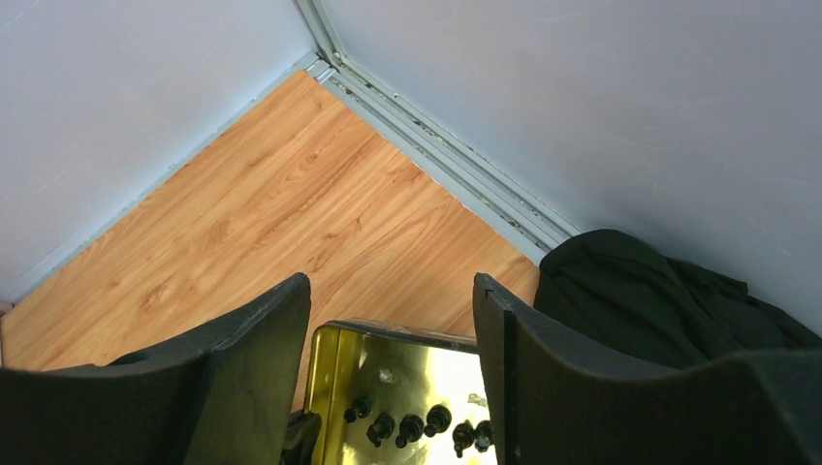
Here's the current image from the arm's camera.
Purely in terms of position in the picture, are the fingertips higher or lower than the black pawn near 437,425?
higher

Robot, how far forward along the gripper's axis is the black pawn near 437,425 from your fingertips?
1.2 cm

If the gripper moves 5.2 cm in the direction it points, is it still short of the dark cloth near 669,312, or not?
yes

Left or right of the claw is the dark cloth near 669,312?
right

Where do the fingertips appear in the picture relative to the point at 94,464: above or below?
above

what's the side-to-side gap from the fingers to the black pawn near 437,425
right 3.0 cm

